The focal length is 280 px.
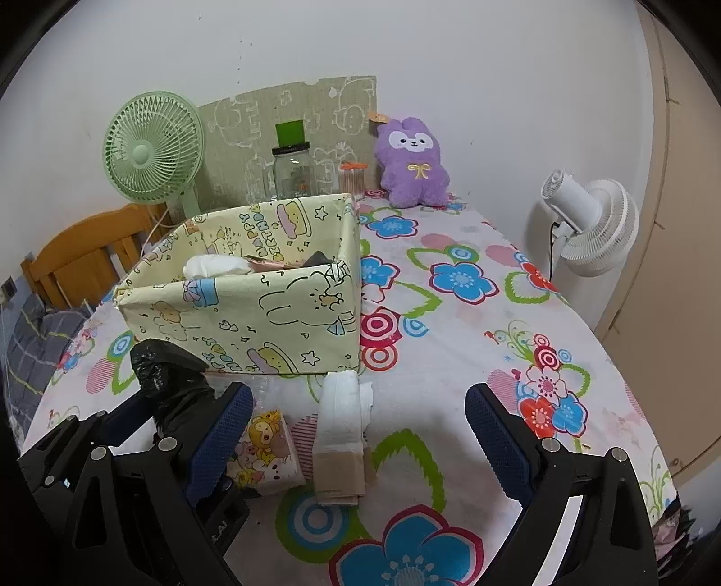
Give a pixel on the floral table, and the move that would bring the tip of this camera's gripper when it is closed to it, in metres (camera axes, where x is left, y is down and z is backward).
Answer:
(473,253), offset (-0.157, -0.113, -0.223)

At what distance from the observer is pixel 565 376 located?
0.187 metres

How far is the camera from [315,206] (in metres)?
0.272

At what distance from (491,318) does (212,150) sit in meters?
0.666

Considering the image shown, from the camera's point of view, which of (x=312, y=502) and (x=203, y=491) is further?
(x=312, y=502)

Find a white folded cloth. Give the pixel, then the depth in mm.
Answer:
(340, 433), 164 mm

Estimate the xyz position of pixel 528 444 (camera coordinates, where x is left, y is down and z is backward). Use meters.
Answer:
(-0.052, 0.042, -0.066)

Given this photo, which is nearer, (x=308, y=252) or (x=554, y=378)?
(x=554, y=378)

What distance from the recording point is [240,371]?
212mm

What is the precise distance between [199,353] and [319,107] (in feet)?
1.836

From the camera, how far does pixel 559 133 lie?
1.676ft

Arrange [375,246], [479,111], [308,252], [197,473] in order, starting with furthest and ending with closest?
[479,111] → [375,246] → [308,252] → [197,473]

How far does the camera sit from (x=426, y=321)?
256mm

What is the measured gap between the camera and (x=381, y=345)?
0.782 ft

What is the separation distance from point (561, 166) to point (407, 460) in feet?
2.877

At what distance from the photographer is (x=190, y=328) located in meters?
0.180

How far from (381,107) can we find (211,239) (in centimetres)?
47.7

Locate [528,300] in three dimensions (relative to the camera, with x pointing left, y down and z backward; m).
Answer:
(-0.189, -0.009, -0.267)

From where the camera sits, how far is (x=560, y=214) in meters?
0.527

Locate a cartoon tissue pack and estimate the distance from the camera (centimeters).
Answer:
(266,451), 14.4 centimeters
